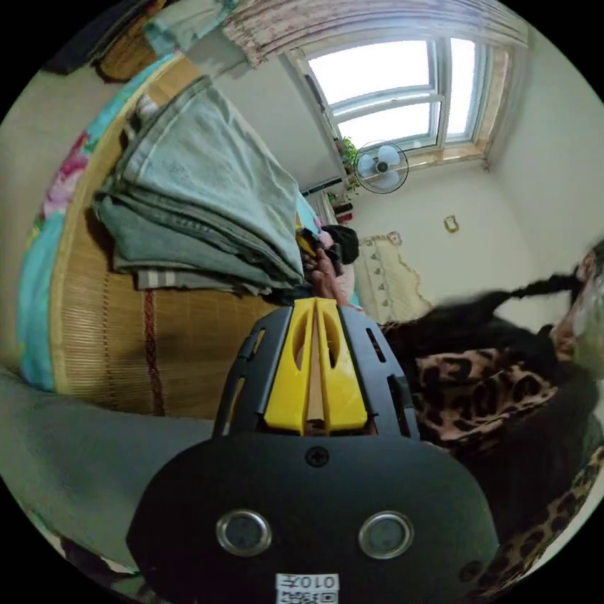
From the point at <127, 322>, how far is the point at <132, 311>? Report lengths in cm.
1.4 centimeters
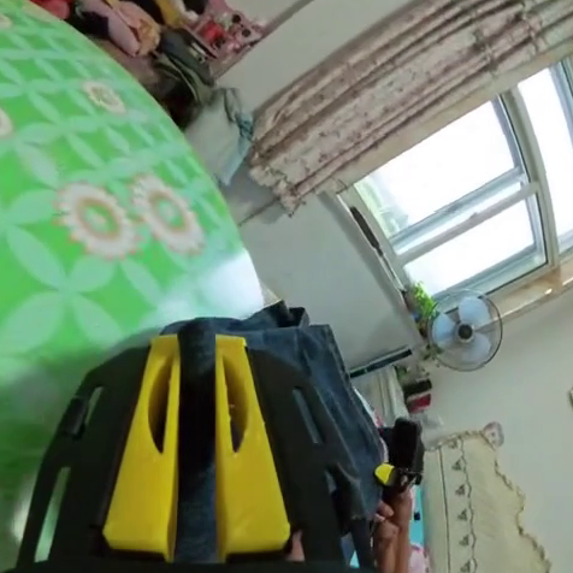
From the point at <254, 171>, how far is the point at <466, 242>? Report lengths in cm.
180.1 centimeters
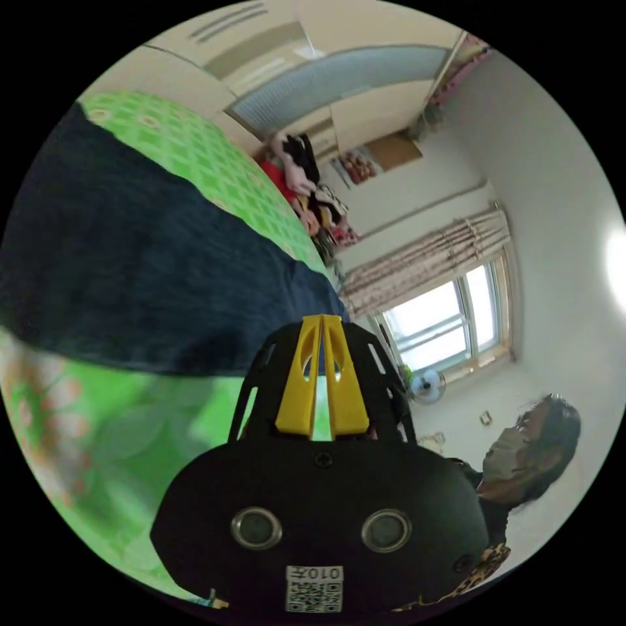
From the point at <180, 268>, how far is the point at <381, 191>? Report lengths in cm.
233.2 centimeters
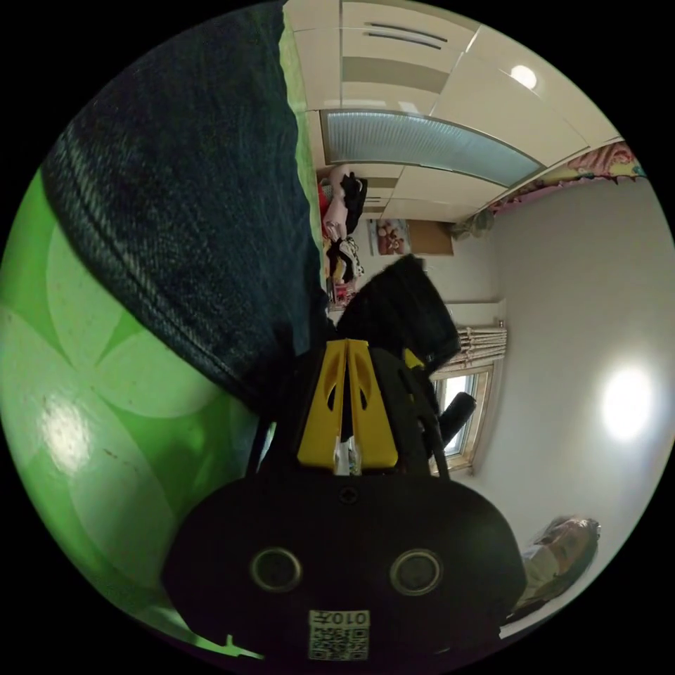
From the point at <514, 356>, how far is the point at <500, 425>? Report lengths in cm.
101.4 centimeters
